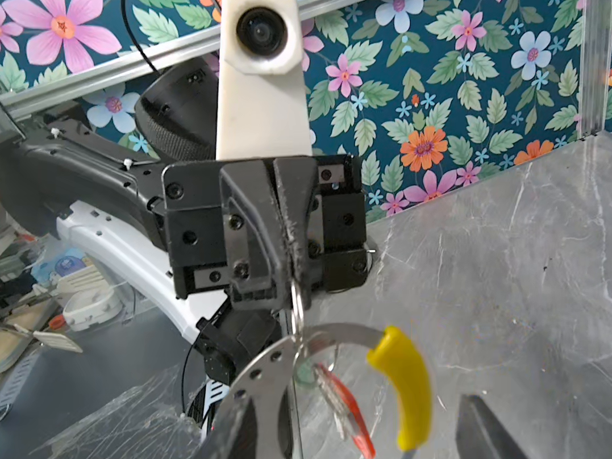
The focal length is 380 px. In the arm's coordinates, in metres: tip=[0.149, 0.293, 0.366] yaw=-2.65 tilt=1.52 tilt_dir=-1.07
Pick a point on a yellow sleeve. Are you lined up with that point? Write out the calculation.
Yellow sleeve: pixel (403, 392)
Where the gripper would land if lowered straight down: below the picture
Gap right in the picture ≈ 0.012 m
Gap up in the picture ≈ 0.015 m
Picture right, in the arm's axes = (cos(yaw), sin(yaw)) = (cos(-2.65), sin(-2.65)) = (-0.882, -0.472)
Picture up, in the arm's axes = (-sin(yaw), cos(yaw)) = (0.472, -0.882)
Move = gap right × picture right + gap up × picture up = 0.012 × (-0.882, -0.472) + 0.015 × (0.472, -0.882) = (-0.004, -0.019) m
New position = tip + move = (0.149, 0.293) + (-0.004, -0.019) = (0.145, 0.274) m
Distance to move = √((-0.004)² + (-0.019)²) = 0.019 m
Lined up (within 0.02 m)? 0.019 < 0.02, so yes
